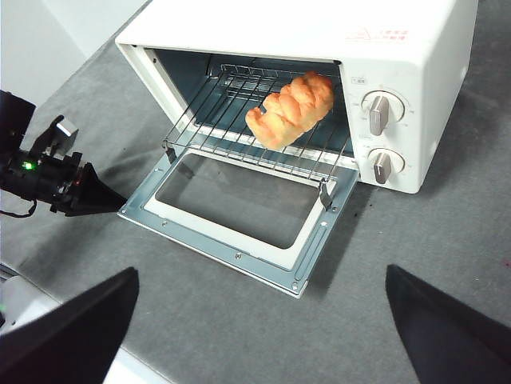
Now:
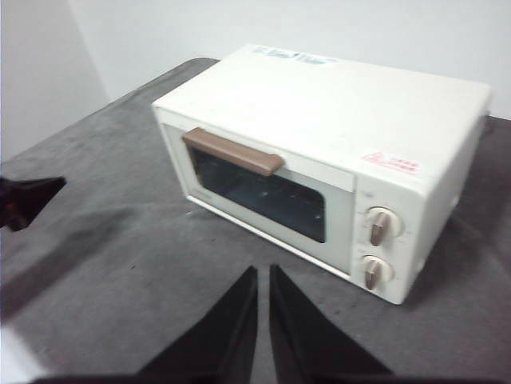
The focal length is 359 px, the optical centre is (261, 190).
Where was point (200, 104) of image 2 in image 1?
[163, 28]
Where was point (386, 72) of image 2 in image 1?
out of view
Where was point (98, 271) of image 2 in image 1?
[116, 228]
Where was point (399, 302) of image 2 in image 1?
[416, 190]
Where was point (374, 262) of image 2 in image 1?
[381, 155]
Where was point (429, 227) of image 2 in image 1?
[436, 103]
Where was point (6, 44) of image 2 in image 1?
out of view
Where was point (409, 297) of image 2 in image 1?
[427, 183]
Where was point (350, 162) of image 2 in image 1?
[333, 48]
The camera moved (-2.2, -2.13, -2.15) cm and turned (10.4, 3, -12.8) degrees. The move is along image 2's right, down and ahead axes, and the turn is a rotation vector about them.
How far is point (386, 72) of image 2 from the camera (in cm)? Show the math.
Match in image 1: out of view, so can't triangulate
Estimated depth ≈ 45.3 cm
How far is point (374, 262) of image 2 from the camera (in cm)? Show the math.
Match in image 1: (381, 155)
Lens distortion: small
Without the rotation = (381, 155) rotated by (-10.4, -3, 12.8) degrees = (359, 245)
Disparity in y = 245 - 262 = -17 px
Pixels from centre = 245 - 190 = 55 px
Depth = (focal length * move down - pixels from centre * move ahead) / disparity = (359 * (-2.13) - 55 * (-2.15)) / (-17) = (-764.67 - (-118.25)) / (-17) = -646.42 / (-17) = 38.0 cm
